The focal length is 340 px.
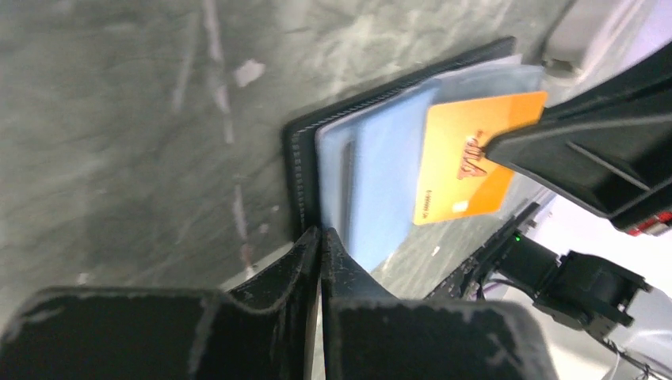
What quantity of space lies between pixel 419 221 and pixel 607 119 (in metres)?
0.100

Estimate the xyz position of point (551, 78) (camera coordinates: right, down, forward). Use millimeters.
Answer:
(164, -86, 258)

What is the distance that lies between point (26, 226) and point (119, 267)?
0.087 feet

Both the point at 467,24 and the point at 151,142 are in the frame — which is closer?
the point at 151,142

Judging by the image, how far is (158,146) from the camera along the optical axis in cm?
9.0

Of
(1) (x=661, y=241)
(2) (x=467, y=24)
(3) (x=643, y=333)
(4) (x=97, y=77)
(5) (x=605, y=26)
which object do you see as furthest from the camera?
(1) (x=661, y=241)

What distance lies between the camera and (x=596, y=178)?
0.177 m

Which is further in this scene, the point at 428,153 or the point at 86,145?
the point at 428,153

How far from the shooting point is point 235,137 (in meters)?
0.105

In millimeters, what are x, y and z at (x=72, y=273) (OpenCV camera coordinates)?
(-70, 22, 91)

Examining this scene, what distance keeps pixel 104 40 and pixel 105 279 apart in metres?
0.065

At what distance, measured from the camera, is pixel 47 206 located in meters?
0.079

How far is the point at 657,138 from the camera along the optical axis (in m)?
0.157

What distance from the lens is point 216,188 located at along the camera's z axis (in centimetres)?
11.0

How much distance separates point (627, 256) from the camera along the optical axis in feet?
2.064

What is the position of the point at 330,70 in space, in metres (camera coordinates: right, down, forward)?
(-0.001, -0.042, 0.119)

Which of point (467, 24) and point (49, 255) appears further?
point (467, 24)

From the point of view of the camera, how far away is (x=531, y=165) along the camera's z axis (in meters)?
0.172

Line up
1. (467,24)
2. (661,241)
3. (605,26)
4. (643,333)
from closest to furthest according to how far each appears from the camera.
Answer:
(467,24) < (605,26) < (643,333) < (661,241)

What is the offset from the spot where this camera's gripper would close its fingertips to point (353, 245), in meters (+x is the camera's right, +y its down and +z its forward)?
(0.015, 0.008, 0.011)

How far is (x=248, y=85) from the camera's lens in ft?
0.328

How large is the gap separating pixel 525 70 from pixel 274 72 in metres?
0.132

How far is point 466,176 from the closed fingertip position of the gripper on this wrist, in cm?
8.7

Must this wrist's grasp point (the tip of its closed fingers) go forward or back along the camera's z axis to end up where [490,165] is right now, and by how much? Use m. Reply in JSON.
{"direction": "forward", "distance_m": 0.032}

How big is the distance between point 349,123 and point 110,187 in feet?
0.252

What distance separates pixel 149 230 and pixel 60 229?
21mm

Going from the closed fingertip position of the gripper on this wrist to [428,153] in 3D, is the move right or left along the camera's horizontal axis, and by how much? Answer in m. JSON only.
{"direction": "right", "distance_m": 0.052}
